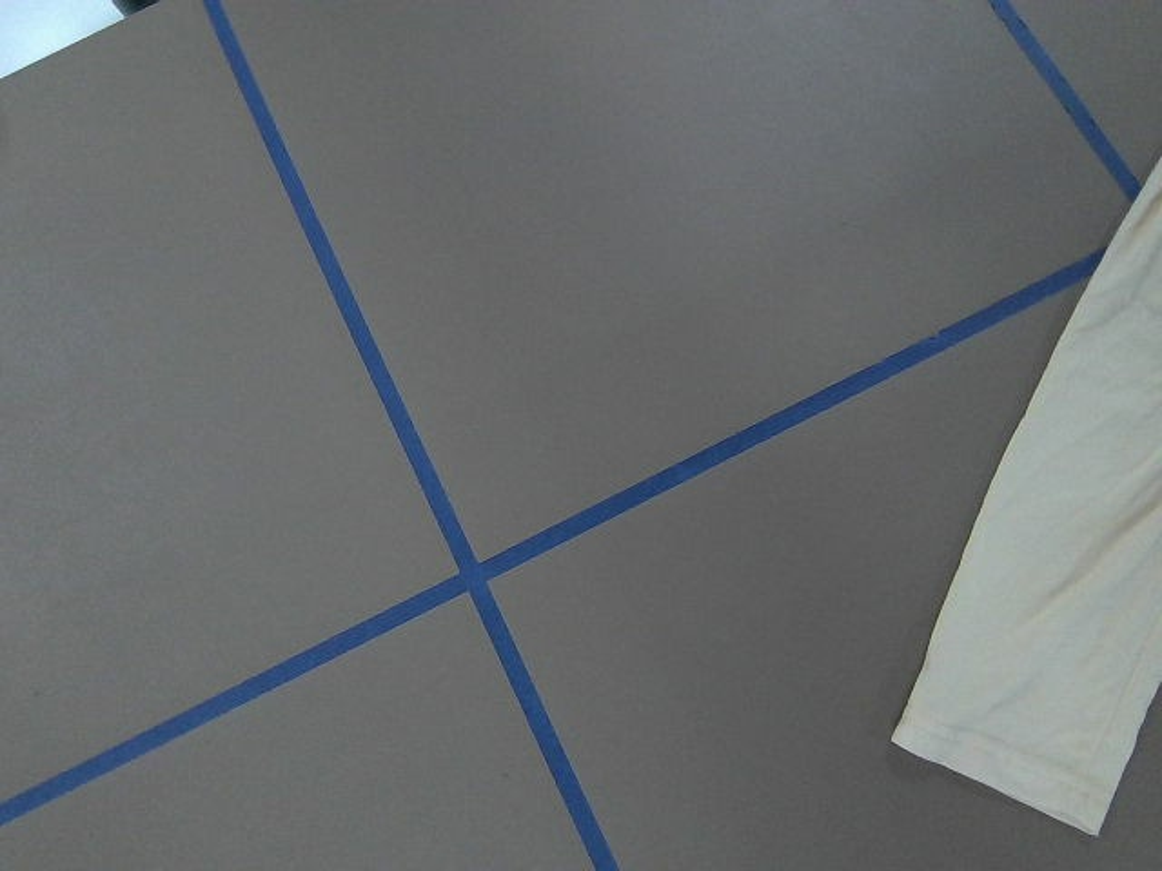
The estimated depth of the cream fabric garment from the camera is 15.6 inches.
